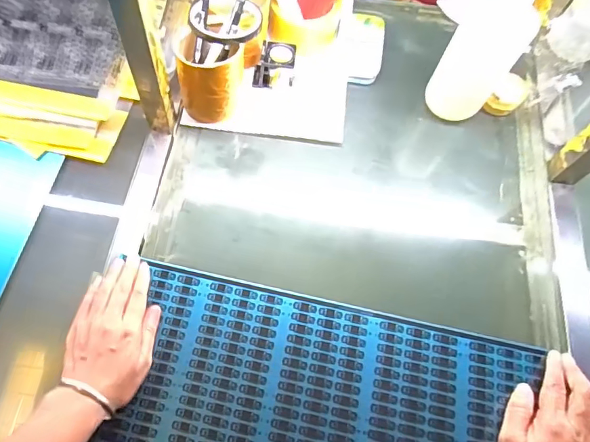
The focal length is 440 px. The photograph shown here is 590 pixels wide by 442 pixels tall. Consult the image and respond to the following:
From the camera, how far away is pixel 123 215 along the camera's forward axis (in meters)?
0.505

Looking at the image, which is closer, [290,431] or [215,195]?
[290,431]

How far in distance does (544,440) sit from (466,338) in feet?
0.357

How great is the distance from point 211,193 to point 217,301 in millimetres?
139

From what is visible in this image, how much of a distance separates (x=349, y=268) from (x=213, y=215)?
0.172m

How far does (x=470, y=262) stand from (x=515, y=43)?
0.246 m

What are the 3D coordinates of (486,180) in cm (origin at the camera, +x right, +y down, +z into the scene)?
(23.8, -5.1, 59.3)

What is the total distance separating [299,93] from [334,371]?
365 millimetres

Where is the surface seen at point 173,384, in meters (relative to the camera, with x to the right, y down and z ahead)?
(-0.124, 0.167, 0.436)

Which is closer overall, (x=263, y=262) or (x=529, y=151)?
(x=263, y=262)

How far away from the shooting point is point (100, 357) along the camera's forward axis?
39.3cm

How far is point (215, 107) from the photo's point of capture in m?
0.543

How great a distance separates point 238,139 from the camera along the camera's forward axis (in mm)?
572

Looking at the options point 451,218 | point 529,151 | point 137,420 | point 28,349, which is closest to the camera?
point 137,420

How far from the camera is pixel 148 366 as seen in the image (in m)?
0.419

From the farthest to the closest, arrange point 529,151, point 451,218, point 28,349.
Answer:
point 529,151, point 451,218, point 28,349

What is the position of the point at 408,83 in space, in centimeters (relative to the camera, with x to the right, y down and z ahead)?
(15.3, -19.0, 63.6)

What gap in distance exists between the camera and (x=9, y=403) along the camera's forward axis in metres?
0.440

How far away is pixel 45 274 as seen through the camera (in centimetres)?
48.1

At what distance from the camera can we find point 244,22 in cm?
53.6

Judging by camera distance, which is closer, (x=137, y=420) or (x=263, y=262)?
(x=137, y=420)

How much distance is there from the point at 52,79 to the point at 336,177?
401 mm

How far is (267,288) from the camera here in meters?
0.495
